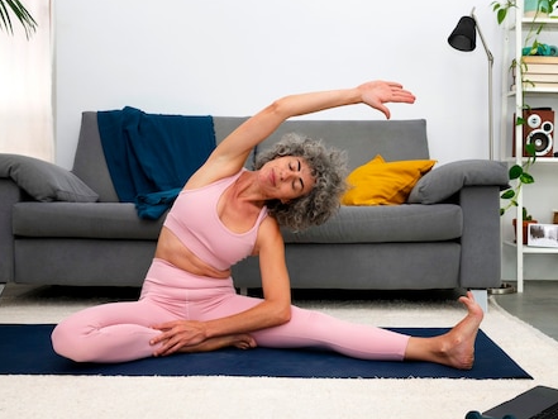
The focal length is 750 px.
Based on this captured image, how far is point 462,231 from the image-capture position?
333 cm

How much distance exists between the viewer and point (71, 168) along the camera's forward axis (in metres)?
4.45

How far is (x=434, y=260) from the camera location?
3343mm

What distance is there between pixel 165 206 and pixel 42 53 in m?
1.87

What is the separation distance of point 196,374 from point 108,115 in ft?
7.70

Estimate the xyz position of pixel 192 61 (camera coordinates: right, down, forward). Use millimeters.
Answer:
(-511, -881, 4497)

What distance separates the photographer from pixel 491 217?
130 inches

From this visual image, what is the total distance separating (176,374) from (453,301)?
182 centimetres

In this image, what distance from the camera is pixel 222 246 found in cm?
242

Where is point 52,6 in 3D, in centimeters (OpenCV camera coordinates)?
(-134, -120, 453)

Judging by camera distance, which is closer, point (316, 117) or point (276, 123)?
point (276, 123)

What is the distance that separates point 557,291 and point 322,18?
6.80 feet

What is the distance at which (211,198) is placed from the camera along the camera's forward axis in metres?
2.44

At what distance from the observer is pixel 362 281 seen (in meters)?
3.36

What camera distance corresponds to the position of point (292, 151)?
95.0 inches

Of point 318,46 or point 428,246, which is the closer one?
point 428,246

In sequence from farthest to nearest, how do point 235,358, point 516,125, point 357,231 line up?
point 516,125 > point 357,231 > point 235,358

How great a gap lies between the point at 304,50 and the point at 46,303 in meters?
2.07

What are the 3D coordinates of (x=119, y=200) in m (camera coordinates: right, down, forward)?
(-0.85, -0.05, 4.06)

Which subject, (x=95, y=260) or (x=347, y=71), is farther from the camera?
(x=347, y=71)

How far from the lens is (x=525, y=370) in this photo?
7.53ft

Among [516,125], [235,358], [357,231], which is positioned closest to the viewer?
[235,358]

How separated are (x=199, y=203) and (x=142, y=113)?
188 centimetres
